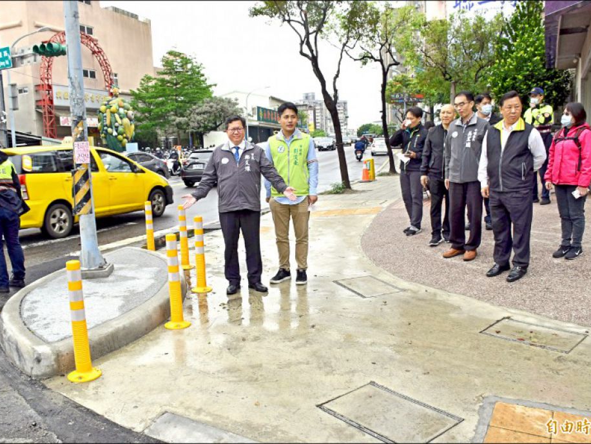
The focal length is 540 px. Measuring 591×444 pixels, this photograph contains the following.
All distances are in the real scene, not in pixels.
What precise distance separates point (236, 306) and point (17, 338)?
2071 millimetres

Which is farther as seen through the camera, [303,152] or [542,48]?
[542,48]

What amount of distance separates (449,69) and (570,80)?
33.4ft

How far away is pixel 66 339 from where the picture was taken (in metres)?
4.36

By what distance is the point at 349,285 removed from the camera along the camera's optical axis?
20.5 ft

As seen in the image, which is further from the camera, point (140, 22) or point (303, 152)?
point (140, 22)

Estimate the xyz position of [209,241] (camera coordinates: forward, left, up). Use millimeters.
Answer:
(9600, 1539, -350)

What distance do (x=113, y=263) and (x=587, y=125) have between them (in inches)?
247

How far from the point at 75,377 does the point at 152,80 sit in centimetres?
4840

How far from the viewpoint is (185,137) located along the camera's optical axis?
56.3m

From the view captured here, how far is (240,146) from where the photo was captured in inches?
238

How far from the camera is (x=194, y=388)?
379 cm

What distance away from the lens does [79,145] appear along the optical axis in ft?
20.6

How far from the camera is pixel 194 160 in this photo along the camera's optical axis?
22.3 m

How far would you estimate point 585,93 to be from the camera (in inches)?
623

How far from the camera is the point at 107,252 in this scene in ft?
29.2

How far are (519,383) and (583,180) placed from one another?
362cm

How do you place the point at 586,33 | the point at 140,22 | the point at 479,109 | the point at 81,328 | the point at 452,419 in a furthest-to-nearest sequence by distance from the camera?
1. the point at 140,22
2. the point at 586,33
3. the point at 479,109
4. the point at 81,328
5. the point at 452,419

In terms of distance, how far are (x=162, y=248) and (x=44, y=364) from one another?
5.39 m

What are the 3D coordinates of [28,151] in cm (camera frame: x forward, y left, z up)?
(1006, 501, 131)

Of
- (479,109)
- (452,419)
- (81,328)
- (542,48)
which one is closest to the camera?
(452,419)

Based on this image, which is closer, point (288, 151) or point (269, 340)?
point (269, 340)

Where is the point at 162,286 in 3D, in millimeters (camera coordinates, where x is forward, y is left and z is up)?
(5874, 1449, -707)
